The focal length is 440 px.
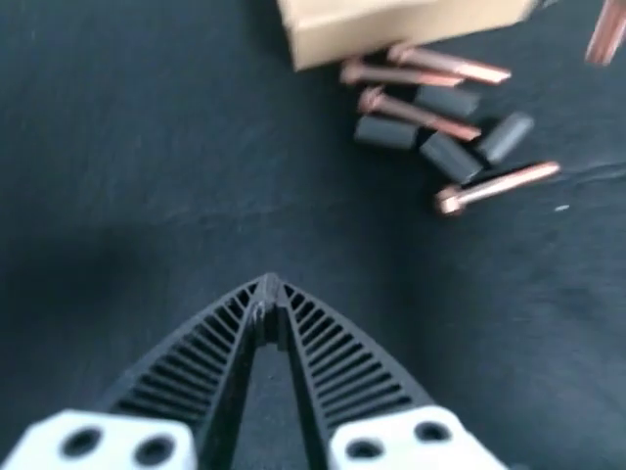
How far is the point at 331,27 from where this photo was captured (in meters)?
0.252

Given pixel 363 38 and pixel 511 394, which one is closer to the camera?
pixel 511 394

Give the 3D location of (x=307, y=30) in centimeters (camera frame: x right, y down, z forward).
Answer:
(-0.3, -11.5, 25.1)

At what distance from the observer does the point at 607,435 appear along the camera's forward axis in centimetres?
22.4

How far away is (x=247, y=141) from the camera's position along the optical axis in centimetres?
27.8

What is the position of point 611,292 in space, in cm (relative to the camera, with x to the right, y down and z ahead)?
(16.6, 3.2, 24.5)

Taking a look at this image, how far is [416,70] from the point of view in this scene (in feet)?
0.894

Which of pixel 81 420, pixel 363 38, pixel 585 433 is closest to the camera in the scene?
pixel 81 420

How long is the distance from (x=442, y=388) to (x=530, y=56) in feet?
0.697

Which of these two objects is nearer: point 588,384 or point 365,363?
point 365,363

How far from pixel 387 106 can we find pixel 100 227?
0.187 m

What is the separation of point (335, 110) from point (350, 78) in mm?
21

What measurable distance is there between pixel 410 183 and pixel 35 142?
0.771ft

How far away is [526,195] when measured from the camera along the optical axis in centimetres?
26.3

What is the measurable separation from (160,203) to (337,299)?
12.2 centimetres

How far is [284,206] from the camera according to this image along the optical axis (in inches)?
10.51

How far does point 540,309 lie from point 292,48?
0.207 metres

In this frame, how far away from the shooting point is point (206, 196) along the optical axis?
0.886 ft

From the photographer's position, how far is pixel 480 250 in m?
0.255

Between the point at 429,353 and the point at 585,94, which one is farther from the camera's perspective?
the point at 585,94

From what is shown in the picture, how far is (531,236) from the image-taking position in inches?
10.06

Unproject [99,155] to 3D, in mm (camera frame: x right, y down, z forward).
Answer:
(-133, -49, 276)

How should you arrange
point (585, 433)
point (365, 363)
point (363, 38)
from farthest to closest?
point (363, 38) → point (585, 433) → point (365, 363)
